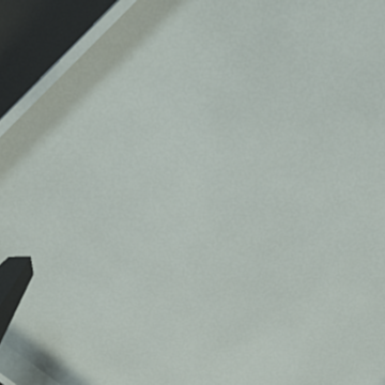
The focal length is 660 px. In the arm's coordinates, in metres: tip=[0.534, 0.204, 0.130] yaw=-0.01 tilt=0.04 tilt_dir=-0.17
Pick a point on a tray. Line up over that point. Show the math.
Tray: at (275, 196)
Spot straight below the gripper: (279, 182)
Error right in the picture ~ -0.001 m
Error up in the picture ~ -0.004 m
Picture right, in the arm's axes = (cos(yaw), sin(yaw)) = (cos(-0.01), sin(-0.01)) = (1.000, -0.010)
Picture up, in the arm's axes = (-sin(yaw), cos(yaw)) = (0.010, 1.000)
Move = error right * picture right + error up * picture up = -0.001 * (1.000, -0.010) + (-0.004) * (0.010, 1.000) = (-0.001, -0.004) m
Target = tip + move = (0.534, 0.204) + (-0.001, -0.004) = (0.533, 0.200) m
Length of the move = sqrt((-0.001)**2 + (-0.004)**2) = 0.004 m
Lined up already (within 0.02 m)? 0.004 < 0.02, so yes
